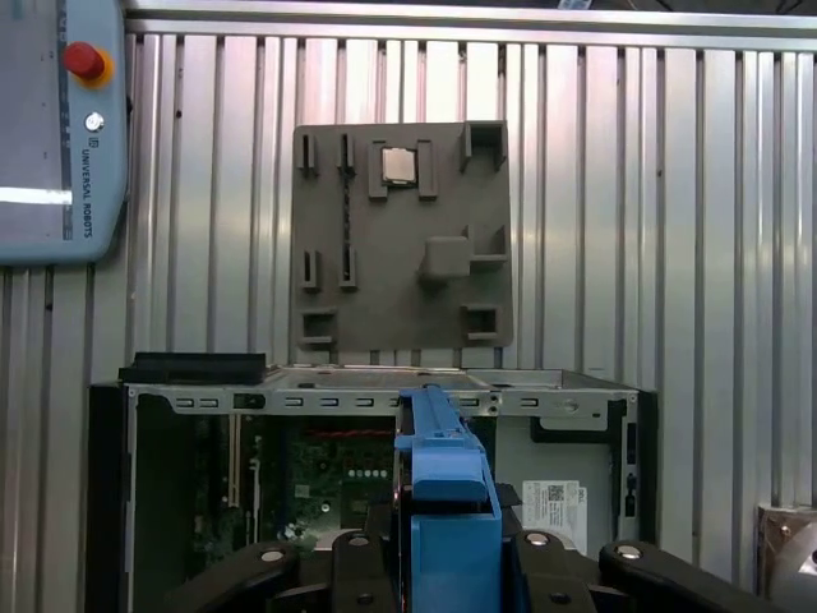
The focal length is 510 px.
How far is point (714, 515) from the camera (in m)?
0.494
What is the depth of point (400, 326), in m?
0.485
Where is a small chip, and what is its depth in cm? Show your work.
Position in the image: (398, 160)
Opposite edges: (398, 148), (398, 184)
Apparent size = 184 - 148 = 36 px
Physical size: about 3.4 cm
Depth = focal length * physical size / apparent size = 510 * 3.4 / 36 = 48.2 cm
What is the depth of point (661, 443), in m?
0.494
